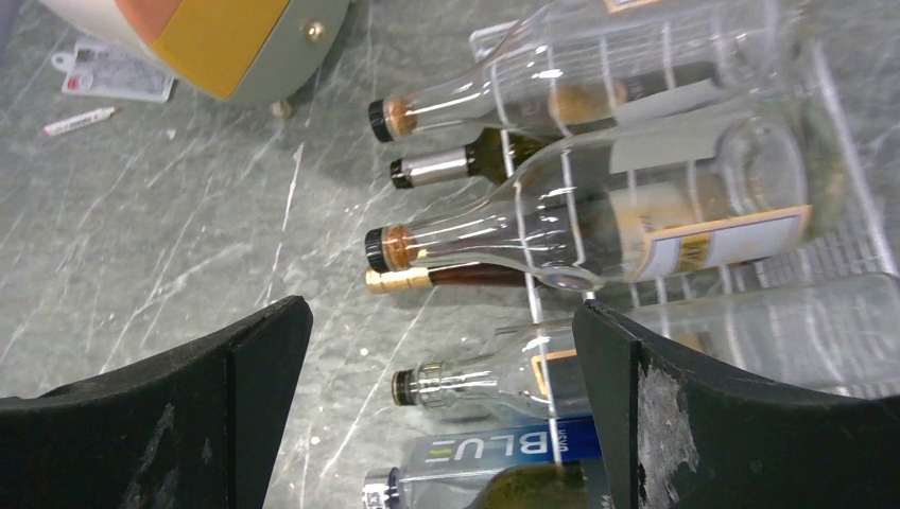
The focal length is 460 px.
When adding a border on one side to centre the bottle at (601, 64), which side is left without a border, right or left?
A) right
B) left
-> B
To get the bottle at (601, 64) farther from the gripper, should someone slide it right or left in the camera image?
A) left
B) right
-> B
